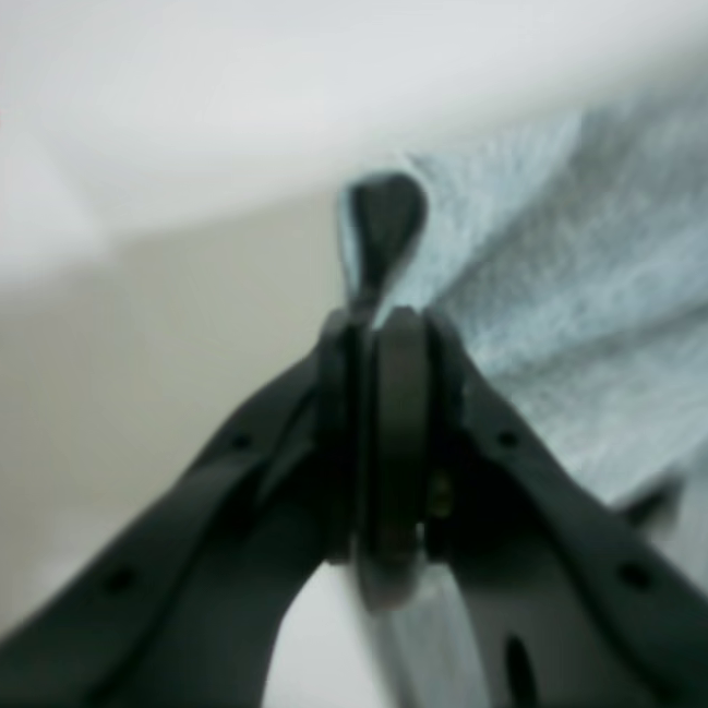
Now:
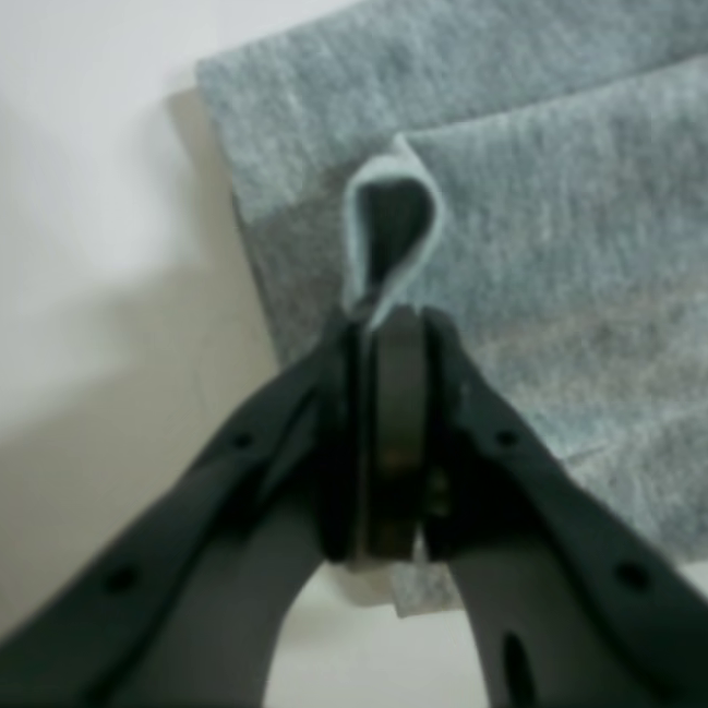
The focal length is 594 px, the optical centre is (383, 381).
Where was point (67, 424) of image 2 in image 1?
out of view
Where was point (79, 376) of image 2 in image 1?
out of view
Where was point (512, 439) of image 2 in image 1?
on the gripper
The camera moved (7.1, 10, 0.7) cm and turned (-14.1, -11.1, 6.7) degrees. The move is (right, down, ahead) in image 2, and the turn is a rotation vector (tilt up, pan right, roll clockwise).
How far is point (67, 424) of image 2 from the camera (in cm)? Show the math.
Match in image 1: out of view, so can't triangulate
Depth by eye: about 16.7 cm
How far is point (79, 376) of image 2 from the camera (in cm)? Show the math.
Match in image 1: out of view, so can't triangulate
Depth by eye: about 16.5 cm
